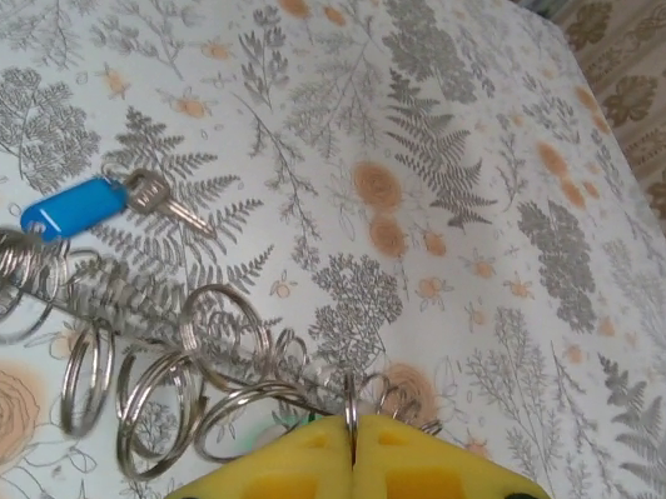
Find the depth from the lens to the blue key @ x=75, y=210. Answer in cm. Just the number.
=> 22.4
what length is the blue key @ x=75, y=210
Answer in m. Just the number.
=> 0.048
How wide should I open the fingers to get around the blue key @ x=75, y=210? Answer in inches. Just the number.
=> 0.8
